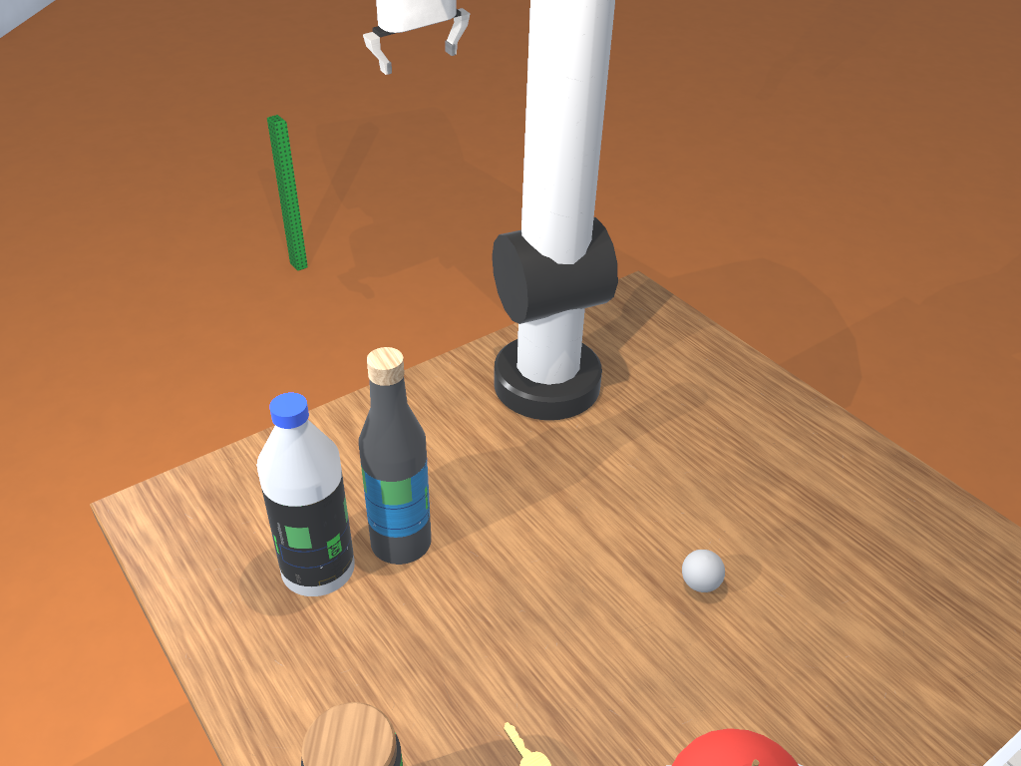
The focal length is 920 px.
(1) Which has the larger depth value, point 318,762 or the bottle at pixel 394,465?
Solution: The bottle at pixel 394,465.
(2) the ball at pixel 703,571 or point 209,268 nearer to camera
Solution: the ball at pixel 703,571
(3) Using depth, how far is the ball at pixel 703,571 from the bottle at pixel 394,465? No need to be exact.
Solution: That's roughly 30 cm.
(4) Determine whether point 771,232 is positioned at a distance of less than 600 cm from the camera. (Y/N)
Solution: Y.
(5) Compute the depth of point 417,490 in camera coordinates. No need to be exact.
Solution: Looks like 83 cm.
